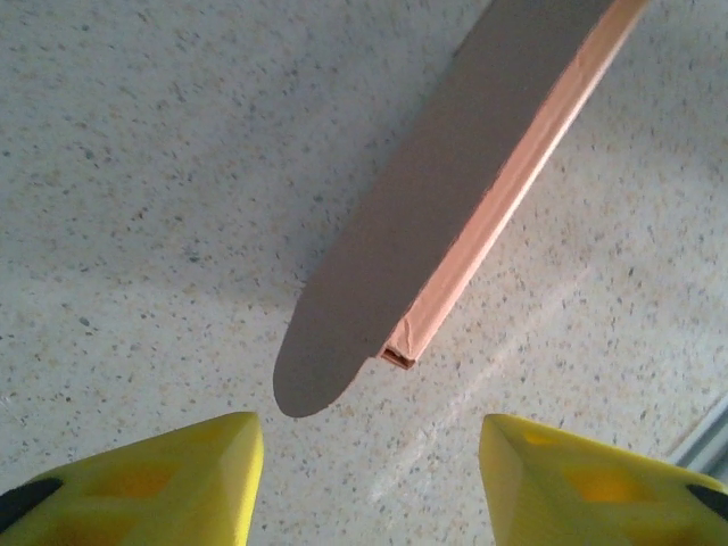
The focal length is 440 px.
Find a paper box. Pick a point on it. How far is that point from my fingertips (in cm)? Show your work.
Where the fingertips would meet: pixel (369, 435), depth ≈ 9.3 cm
Paper box: pixel (455, 193), depth ≈ 11.7 cm
Forward = object depth − fingertip depth = 11.7 − 9.3 = 2.4 cm
Right of the fingertips ≈ 2.3 cm
Down from the fingertips ≈ -5.5 cm
Total distance = √(forward² + right² + down²) = √(2.4² + 2.3² + (-5.5)²) = 6.4 cm
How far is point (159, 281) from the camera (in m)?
0.230
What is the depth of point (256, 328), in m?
0.236
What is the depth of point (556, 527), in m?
0.057
